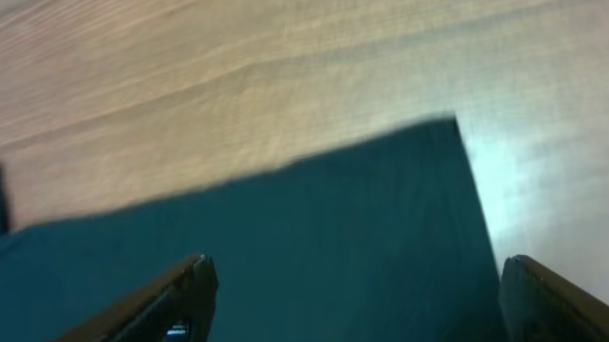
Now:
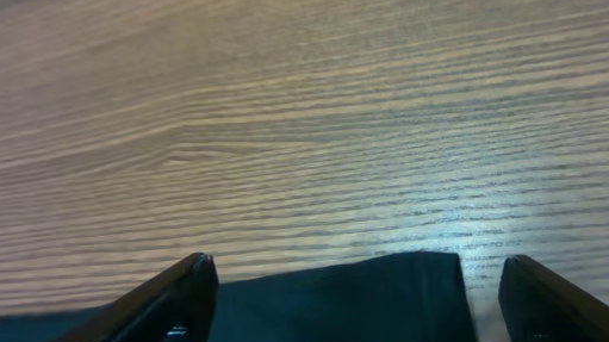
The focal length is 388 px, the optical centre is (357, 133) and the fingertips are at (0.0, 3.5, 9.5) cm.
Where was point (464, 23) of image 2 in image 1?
out of view
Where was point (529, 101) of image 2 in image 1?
[498, 21]
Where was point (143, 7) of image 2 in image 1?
out of view
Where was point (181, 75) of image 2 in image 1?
[245, 27]
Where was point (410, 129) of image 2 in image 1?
[419, 47]
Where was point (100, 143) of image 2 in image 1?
[192, 83]
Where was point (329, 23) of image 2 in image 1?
out of view
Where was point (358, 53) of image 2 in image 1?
out of view
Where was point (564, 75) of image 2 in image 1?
[520, 0]
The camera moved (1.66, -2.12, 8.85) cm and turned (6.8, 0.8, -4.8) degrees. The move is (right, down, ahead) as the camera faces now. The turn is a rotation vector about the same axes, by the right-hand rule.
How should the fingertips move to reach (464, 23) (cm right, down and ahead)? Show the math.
Same point in image 1: out of view, so can't triangulate
Depth by eye ≈ 19.7 cm
Right of the camera = (x − centre x) × depth / focal length = (464 − 357) × 19.7 / 388 = 5.4 cm
Down from the camera = (y − centre y) × depth / focal length = (23 − 133) × 19.7 / 388 = -5.6 cm
From the fingertips = (right, down, depth) − fingertips = (5.4, -5.6, 19.7) − (0.0, 3.5, 9.5) = (5.4, -9.1, 10.2) cm
Between the fingers? no
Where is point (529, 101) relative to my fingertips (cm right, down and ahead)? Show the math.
Same point in image 1: (498, 21)
Lens distortion: small
Without the rotation = (498, 21) rotated by (-6.8, -0.8, 4.8) degrees = (495, 81)
Disparity in x = 495 − 529 = -34 px
Pixels from centre = 495 − 357 = 138 px
Depth = (focal length × move right − pixels from centre × move ahead) / disparity = (388 × 1.66 − 138 × 8.85) / (-34) = (644.08 − 1221.3) / (-34) = -577.22 / (-34) = 17.0 cm
Right of the camera = (x − centre x) × depth / focal length = (529 − 357) × 17.0 / 388 = 7.5 cm
Down from the camera = (y − centre y) × depth / focal length = (101 − 133) × 17.0 / 388 = -1.4 cm
From the fingertips = (right, down, depth) − fingertips = (7.5, -1.4, 17.0) − (0.0, 3.5, 9.5) = (7.5, -4.9, 7.5) cm
Between the fingers? no
